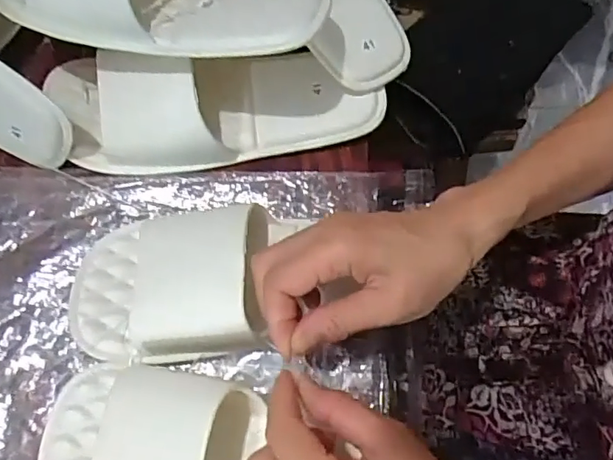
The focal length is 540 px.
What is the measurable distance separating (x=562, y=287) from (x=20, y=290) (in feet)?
1.28

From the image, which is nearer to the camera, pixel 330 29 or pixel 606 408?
pixel 606 408

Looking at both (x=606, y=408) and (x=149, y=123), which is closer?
(x=606, y=408)

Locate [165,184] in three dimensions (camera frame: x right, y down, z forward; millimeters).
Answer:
(-103, -33, 398)

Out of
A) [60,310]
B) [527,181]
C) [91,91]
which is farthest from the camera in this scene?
[91,91]

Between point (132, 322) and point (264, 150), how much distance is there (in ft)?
0.51

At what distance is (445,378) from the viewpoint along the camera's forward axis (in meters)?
0.47

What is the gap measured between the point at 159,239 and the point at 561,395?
0.29 metres

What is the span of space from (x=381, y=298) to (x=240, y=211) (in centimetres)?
11.0

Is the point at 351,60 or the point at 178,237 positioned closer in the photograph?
the point at 178,237

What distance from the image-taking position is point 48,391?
0.35 m

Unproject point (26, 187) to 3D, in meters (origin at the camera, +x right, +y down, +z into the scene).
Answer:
(-0.207, -0.031, 0.400)

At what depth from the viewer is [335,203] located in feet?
1.30

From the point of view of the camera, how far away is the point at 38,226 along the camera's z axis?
0.39 meters

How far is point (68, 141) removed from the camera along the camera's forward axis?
0.38 meters

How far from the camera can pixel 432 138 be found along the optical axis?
0.46 meters

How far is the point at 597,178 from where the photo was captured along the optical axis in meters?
0.35

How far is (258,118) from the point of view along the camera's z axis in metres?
0.41

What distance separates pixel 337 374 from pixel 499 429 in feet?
0.45

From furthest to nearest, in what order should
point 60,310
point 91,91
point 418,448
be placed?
point 91,91 > point 60,310 > point 418,448

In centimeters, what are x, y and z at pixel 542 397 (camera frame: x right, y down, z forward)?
(16.1, 11.4, 37.0)

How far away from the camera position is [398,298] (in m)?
0.29
